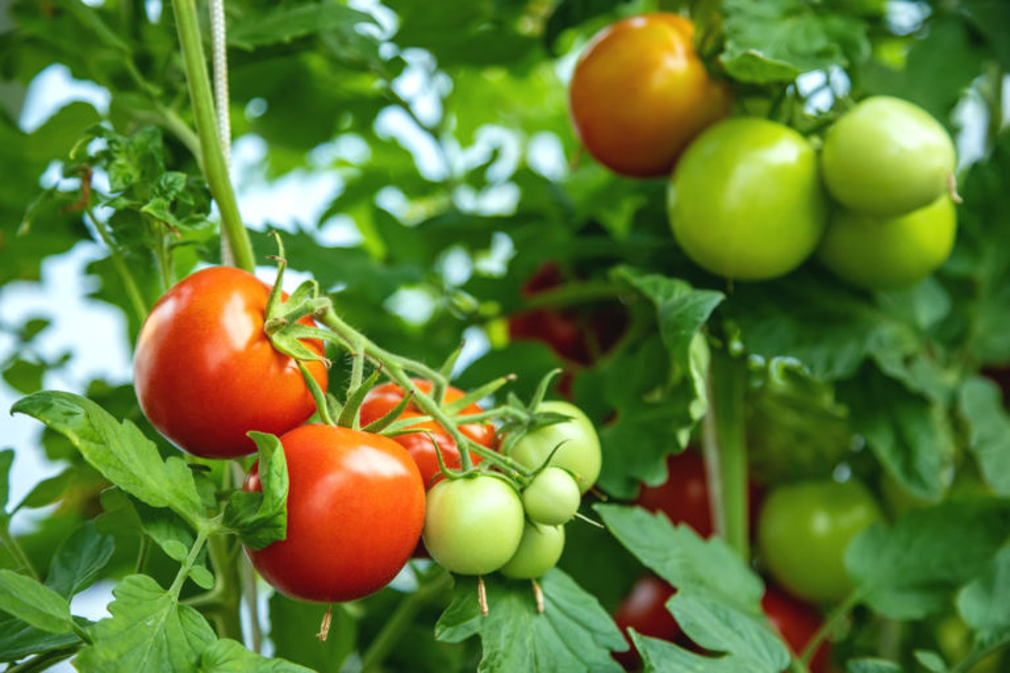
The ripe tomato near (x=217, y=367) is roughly 2.6 inches across.
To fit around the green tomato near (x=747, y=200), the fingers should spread 2.8 inches.
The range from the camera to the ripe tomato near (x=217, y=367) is 19.6 inches.
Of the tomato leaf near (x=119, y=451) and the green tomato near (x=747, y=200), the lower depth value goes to the tomato leaf.
